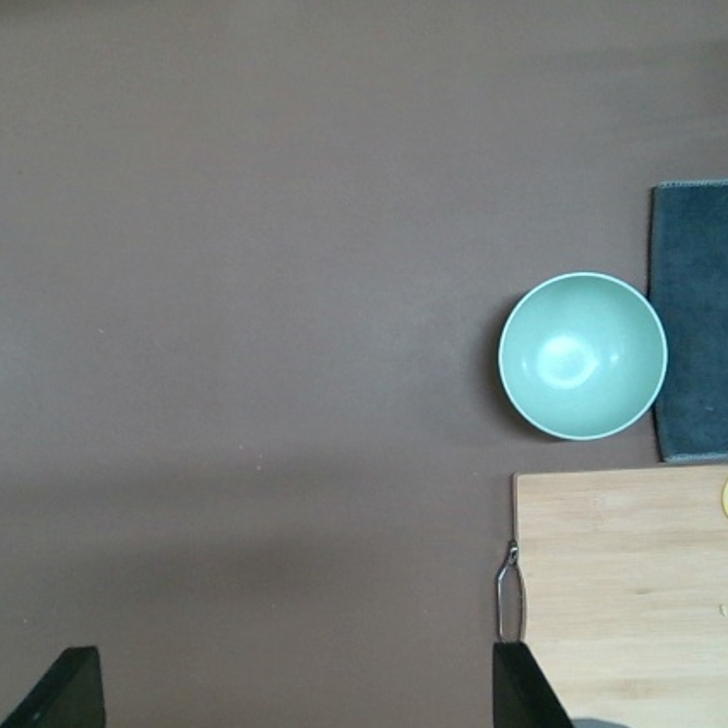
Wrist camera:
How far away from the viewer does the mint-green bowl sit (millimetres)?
~564 millimeters
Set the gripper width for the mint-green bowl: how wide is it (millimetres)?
~132 millimeters
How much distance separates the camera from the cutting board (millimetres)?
~569 millimeters
